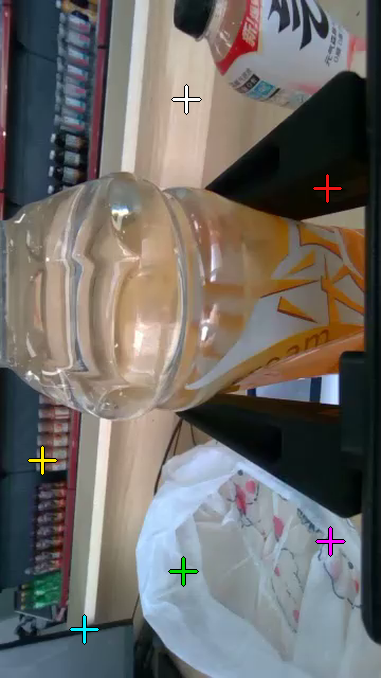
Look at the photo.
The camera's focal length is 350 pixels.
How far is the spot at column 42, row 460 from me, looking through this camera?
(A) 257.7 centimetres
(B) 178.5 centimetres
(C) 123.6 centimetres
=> (B) 178.5 centimetres
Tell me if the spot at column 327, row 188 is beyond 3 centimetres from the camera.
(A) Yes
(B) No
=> (A) Yes
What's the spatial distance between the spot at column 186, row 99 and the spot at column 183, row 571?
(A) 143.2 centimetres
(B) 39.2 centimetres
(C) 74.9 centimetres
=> (C) 74.9 centimetres
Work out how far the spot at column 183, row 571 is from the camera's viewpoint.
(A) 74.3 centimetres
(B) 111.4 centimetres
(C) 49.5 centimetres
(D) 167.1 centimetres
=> (C) 49.5 centimetres
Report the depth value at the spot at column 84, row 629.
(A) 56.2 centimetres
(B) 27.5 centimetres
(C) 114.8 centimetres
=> (A) 56.2 centimetres
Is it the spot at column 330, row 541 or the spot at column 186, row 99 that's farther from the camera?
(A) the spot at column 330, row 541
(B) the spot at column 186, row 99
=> (B) the spot at column 186, row 99
